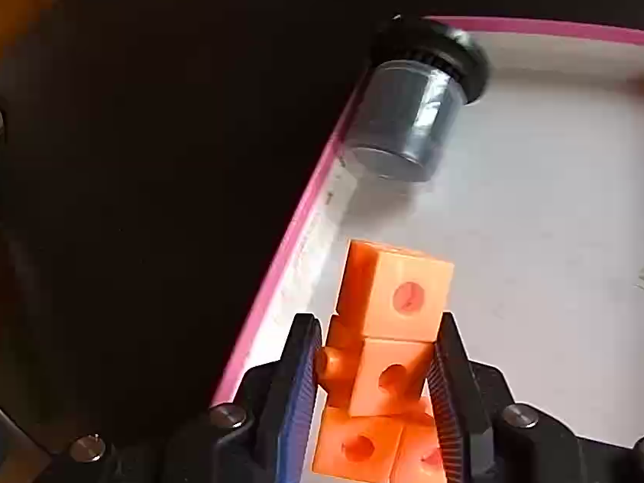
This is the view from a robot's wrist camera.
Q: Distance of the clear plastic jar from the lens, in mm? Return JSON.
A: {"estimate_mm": 186}
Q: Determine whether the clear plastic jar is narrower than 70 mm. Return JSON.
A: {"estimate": true}
